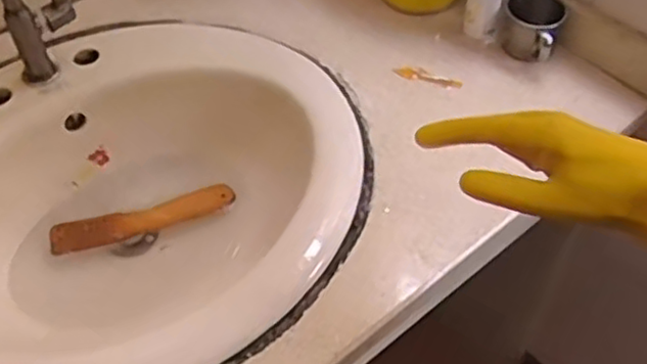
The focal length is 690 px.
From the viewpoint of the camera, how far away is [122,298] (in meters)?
0.72

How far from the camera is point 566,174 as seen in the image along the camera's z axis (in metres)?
0.42

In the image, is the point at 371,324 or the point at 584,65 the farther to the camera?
the point at 584,65

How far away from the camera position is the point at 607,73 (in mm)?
763

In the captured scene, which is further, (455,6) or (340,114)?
(455,6)

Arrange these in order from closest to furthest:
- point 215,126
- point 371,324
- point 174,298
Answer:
point 371,324, point 174,298, point 215,126

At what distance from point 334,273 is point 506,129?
23.7 centimetres

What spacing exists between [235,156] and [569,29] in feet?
1.33

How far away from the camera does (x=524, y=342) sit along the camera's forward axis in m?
1.32

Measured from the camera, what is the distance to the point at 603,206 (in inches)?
16.10

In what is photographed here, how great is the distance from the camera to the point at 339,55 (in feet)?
2.65

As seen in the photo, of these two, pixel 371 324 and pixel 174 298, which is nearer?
pixel 371 324

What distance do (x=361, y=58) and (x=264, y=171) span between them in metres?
0.17

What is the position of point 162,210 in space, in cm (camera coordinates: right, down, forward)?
(-18.4, 3.1, 79.2)

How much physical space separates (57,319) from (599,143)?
528 millimetres

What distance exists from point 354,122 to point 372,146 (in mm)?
35

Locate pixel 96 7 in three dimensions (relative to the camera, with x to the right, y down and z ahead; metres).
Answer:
(-0.307, -0.236, 0.915)

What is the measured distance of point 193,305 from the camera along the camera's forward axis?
715 mm

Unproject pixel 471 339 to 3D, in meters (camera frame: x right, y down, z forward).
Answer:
(0.291, 0.307, 1.381)

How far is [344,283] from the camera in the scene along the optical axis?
61.6 centimetres

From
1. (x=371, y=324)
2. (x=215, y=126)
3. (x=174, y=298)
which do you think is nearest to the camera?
(x=371, y=324)

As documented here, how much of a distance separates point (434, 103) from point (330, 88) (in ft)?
0.38

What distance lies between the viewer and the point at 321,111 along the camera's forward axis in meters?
0.75
